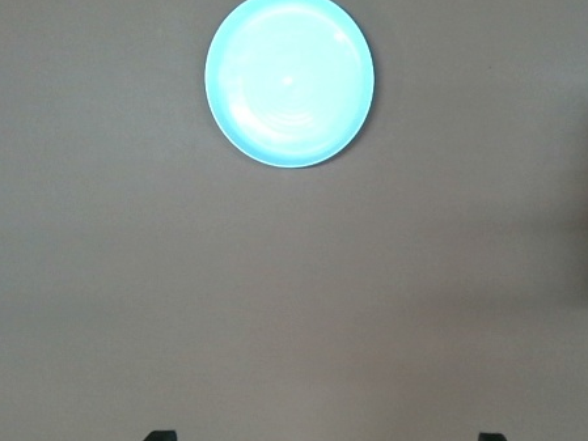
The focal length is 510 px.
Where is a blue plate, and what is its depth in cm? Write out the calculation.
Location: (290, 75)
Opposite edges: (228, 16), (351, 139)
Size in the image = √((351 - 228)² + (139 - 16)²) = 174 px
True size ≈ 18.5 cm
Distance = focal length · true size / size in the image = 510 · 18.5 / 174 = 54.2 cm
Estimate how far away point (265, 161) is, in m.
0.572
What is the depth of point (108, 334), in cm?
64.3
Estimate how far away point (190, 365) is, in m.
0.646
